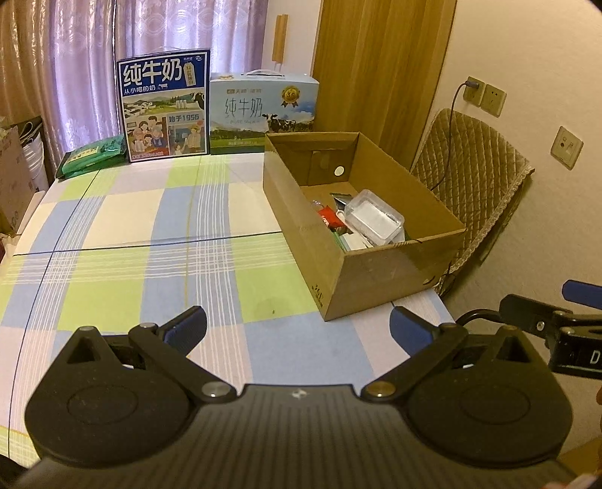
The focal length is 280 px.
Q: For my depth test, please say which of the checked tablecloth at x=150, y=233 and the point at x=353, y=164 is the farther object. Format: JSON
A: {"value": "point at x=353, y=164"}
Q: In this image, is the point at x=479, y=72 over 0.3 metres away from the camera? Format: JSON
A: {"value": true}
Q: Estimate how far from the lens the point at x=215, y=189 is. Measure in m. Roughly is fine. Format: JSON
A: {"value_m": 0.58}
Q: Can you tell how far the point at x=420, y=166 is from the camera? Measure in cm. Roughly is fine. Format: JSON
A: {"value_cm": 94}
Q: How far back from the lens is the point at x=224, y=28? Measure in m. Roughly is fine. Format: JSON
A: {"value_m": 1.13}
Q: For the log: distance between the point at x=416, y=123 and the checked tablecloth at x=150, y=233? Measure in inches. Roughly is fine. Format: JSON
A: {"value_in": 39}
